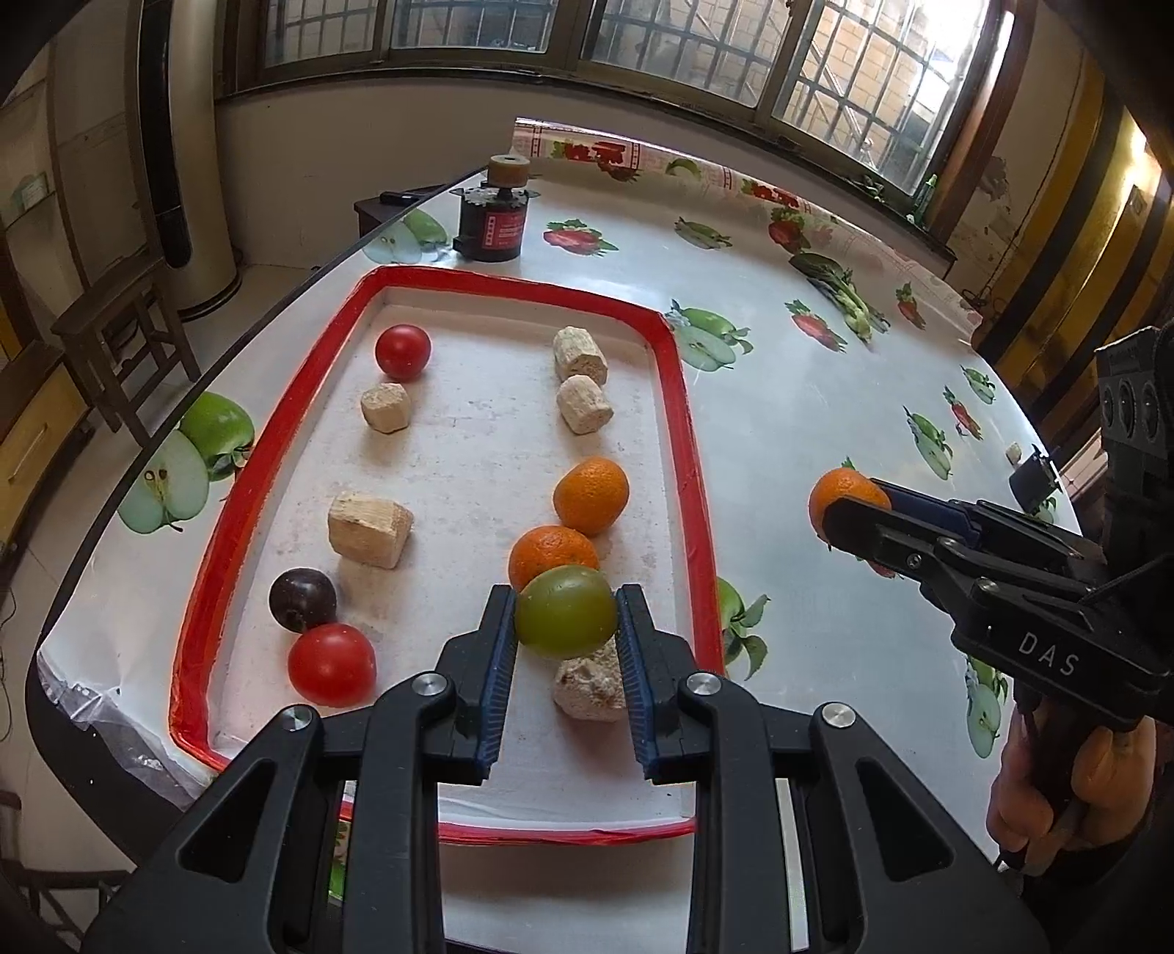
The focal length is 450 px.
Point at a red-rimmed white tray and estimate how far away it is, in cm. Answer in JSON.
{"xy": [478, 461], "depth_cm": 22.5}
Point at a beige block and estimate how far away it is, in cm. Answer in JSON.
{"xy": [368, 528], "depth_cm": 16.2}
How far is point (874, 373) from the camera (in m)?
0.392
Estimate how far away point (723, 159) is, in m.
1.012
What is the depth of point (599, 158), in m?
0.455
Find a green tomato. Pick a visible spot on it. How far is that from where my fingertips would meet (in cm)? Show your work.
Where the fingertips would meet: at (563, 599), depth ≈ 13.1 cm
Green tomato: at (564, 614), depth ≈ 10.9 cm
Forward = object depth − fingertip depth = 10.9 − 13.1 = -2.2 cm
Right of the fingertips ≈ 0.0 cm
Down from the fingertips ≈ -0.2 cm
Distance = √(forward² + right² + down²) = √((-2.2)² + 0.0² + (-0.2)²) = 2.2 cm
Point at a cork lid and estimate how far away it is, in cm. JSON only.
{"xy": [507, 170], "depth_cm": 29.2}
